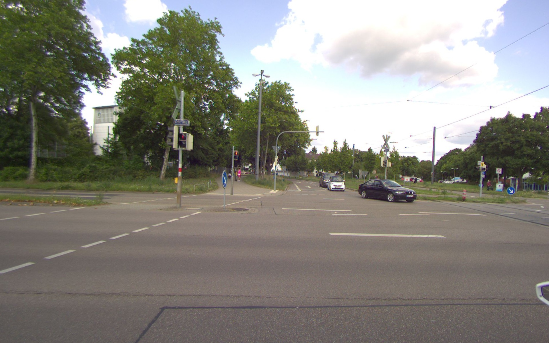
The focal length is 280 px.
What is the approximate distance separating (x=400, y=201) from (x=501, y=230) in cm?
906

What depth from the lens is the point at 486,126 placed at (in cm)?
4982

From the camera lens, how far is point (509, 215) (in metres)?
11.6

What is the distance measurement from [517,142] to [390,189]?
125ft

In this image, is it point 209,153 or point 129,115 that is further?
point 209,153

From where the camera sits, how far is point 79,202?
33.3 ft

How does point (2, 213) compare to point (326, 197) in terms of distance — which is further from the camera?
point (326, 197)

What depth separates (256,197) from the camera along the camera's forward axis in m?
15.8

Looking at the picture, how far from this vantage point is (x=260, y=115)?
113 ft

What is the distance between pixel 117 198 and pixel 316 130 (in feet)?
57.1

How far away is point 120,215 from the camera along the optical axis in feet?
27.4

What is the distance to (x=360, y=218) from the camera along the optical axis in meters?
9.25

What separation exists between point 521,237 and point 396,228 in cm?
302

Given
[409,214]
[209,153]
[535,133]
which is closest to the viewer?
[409,214]

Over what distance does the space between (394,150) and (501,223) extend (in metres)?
41.1

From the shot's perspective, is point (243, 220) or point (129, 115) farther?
point (129, 115)

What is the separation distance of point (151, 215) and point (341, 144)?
125ft

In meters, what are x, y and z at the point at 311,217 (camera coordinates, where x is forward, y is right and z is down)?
(9.08, 1.13, 1.38)

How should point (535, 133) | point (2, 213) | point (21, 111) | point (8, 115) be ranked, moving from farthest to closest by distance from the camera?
point (535, 133) > point (21, 111) > point (8, 115) > point (2, 213)

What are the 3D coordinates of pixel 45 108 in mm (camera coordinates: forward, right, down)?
(27169, -22311, -6047)

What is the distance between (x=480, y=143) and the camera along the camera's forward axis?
46.9 metres

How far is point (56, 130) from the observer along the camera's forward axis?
91.4 feet

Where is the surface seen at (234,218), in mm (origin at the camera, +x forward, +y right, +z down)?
(8521, -1292, 1317)
